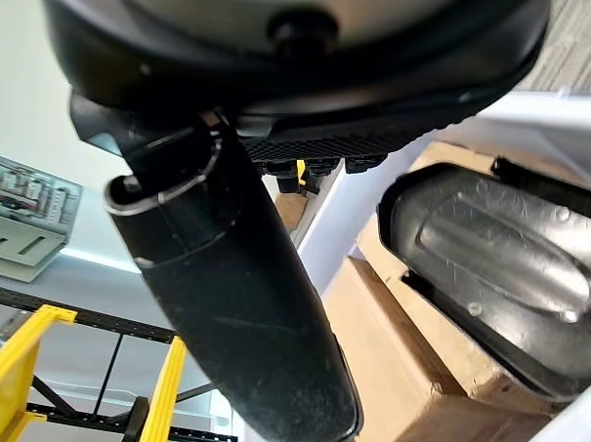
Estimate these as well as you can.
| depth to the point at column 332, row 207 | 50.4 centimeters. |
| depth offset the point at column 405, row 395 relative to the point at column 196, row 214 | 23.9 centimeters. |
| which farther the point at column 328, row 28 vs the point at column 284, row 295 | The point at column 284, row 295. |
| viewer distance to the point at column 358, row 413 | 9.1 centimeters. |
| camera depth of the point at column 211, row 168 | 5.8 centimeters. |
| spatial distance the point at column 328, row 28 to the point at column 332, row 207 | 46.1 centimeters. |
